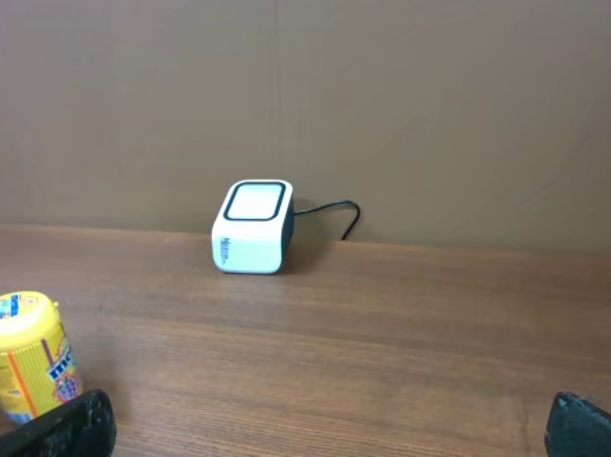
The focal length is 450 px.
The white scanner is approximately 10.0 cm in width.
The direct distance between the white scanner at <254, 226> and the tin can at <13, 327> works out to 28.4 cm.
Looking through the camera, the white scanner is about 55.3 cm away.
The distance from the camera to the tin can is 31.5 cm.
